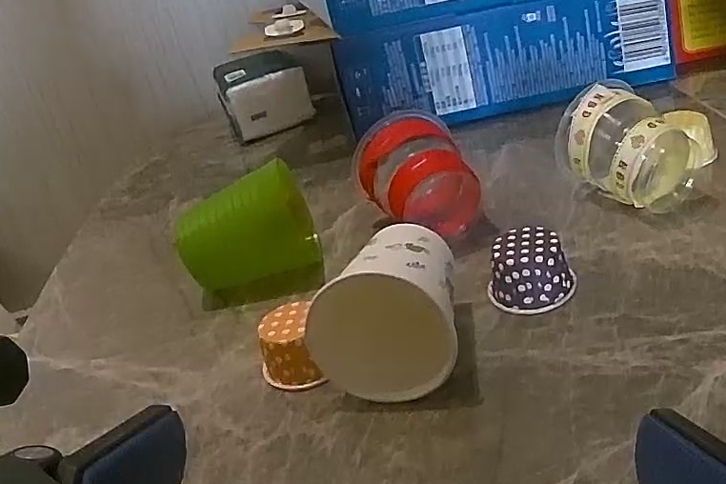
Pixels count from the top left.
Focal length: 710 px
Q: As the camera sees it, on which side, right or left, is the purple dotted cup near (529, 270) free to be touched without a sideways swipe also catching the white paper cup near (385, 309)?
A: right
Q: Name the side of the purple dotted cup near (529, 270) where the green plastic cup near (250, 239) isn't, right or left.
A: right
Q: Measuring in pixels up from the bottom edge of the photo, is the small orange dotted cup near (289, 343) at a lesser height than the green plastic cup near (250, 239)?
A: yes
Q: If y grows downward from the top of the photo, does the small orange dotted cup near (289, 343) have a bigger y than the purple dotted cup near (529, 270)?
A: yes
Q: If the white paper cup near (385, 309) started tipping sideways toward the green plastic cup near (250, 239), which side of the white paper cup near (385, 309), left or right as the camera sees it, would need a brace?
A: left
